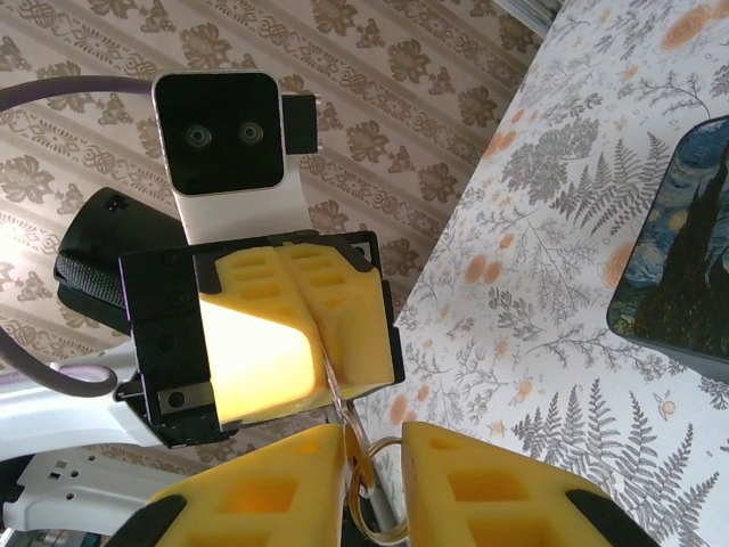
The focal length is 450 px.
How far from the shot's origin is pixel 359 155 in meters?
0.714

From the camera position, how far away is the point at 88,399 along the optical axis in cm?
27.9

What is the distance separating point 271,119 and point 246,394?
100 millimetres

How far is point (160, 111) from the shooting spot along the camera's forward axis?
0.479ft

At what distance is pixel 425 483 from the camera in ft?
0.218

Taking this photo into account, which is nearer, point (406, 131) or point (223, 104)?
point (223, 104)

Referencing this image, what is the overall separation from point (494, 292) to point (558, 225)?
9.8 centimetres

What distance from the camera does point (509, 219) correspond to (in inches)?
20.78

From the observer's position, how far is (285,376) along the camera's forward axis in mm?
103

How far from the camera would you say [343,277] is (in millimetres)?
128

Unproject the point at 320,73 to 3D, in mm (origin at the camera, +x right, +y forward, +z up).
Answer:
(-72, 678, 305)

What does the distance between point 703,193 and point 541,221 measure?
0.799 feet

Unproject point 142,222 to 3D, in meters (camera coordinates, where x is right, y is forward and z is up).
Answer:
(-0.117, 0.230, 0.026)

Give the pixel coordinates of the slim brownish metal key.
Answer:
(360, 468)

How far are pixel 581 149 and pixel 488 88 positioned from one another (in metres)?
0.335

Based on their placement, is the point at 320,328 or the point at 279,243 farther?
the point at 279,243

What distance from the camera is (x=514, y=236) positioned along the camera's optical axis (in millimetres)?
502

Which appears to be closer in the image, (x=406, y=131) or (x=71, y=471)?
(x=71, y=471)
